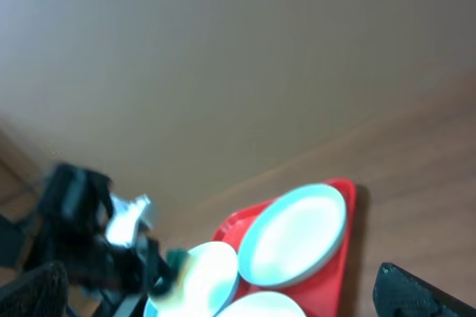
Operator: Say how the jaws should travel, in their own frame, to arrive at the red tray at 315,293. Answer in centimeters. No need to be exact. Spell it out.
Robot: Right: eleven centimetres; down: twenty-two centimetres; forward: twenty centimetres
Operator: Robot, how far are your fingertips from the white plate at 293,238? Answer in centimeters. No need to be exact. Spell it out.
Robot: Forty centimetres
